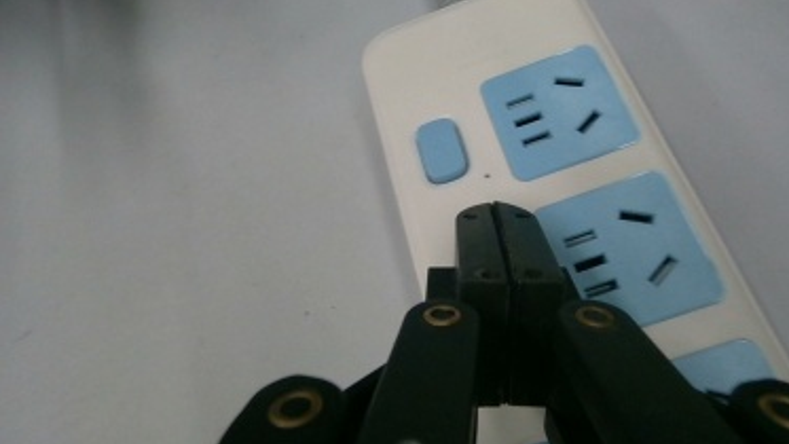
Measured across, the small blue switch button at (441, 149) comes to 0.4 in.
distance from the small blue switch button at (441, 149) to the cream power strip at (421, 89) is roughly 0.9 in
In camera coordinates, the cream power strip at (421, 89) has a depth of 5.3 in.
